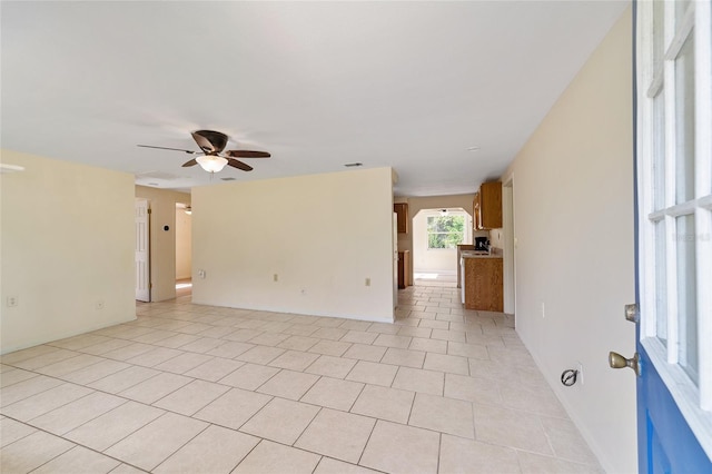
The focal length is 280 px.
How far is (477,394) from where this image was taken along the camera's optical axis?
7.21 ft

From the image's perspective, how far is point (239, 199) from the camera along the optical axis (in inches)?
200

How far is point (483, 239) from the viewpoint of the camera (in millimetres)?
6484

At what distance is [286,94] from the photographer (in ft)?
6.54

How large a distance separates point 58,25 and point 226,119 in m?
1.10

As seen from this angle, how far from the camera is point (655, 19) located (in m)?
0.72

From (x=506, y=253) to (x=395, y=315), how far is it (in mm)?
1994

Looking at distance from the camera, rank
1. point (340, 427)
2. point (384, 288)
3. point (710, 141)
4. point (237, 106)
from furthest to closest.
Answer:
point (384, 288) > point (237, 106) > point (340, 427) > point (710, 141)

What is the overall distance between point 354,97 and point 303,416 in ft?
7.60

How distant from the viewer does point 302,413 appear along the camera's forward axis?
1.98m

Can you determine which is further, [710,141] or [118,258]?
[118,258]

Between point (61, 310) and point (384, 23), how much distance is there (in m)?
4.98

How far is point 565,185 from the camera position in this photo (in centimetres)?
193

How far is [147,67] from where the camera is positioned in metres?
1.66

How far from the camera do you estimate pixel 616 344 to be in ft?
4.49

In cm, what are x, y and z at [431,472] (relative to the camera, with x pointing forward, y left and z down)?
(148, -40, 125)

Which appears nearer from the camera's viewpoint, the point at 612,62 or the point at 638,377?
the point at 638,377

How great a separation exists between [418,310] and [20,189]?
5534mm

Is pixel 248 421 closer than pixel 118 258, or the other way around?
pixel 248 421

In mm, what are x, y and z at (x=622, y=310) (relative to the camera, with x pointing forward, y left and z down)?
(1323, -1269, 352)

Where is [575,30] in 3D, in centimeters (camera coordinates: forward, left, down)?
(138, -109, -102)

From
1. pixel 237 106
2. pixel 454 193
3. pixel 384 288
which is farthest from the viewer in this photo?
pixel 454 193

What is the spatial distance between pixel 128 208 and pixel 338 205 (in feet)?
10.8
